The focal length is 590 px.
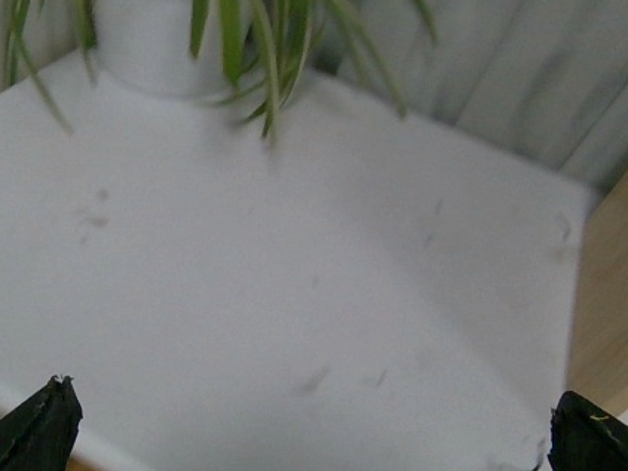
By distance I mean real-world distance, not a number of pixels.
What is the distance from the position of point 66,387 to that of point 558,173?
646 millimetres

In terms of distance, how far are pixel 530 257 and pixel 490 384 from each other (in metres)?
0.159

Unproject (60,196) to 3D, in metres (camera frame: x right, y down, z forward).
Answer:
(-0.196, -0.030, 0.442)

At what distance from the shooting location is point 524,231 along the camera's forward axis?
569mm

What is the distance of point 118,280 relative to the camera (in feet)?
1.318

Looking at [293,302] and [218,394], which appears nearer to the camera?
[218,394]

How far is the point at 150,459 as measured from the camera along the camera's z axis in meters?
0.317

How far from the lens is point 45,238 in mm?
409

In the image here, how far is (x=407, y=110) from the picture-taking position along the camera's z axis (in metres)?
0.668

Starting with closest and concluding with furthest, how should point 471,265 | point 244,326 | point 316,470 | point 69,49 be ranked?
point 316,470 < point 244,326 < point 471,265 < point 69,49

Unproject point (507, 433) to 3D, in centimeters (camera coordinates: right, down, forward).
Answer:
(12.7, 13.1, 40.1)

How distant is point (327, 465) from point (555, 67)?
440 millimetres

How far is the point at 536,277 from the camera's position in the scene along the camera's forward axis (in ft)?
1.727

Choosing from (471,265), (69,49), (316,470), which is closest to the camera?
(316,470)

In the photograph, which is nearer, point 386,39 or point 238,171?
point 238,171

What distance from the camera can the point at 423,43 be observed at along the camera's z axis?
62.1 cm

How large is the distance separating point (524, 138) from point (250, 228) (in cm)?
33.7

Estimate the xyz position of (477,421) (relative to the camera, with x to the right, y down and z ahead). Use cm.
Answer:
(10.8, 12.4, 40.1)

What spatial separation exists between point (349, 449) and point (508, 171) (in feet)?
1.256

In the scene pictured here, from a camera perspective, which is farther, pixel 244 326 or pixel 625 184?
pixel 625 184

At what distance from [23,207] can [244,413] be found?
8.99 inches

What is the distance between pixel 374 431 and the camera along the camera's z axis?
14.68 inches

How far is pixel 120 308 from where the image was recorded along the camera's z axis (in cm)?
38.5
